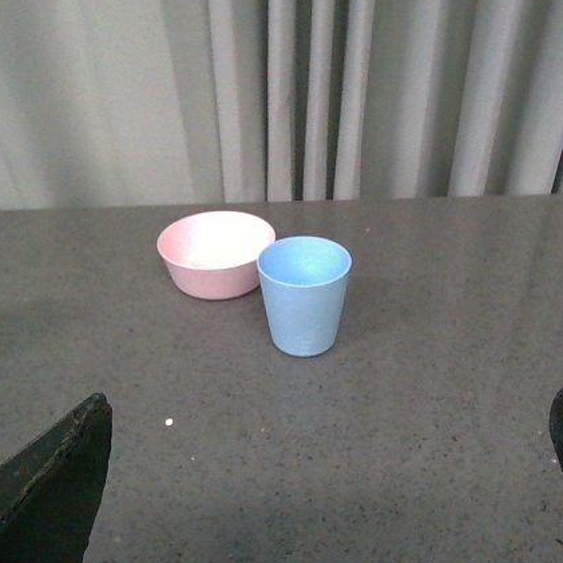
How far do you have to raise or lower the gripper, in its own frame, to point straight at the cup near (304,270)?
6.0in down

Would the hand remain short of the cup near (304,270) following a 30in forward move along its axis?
no

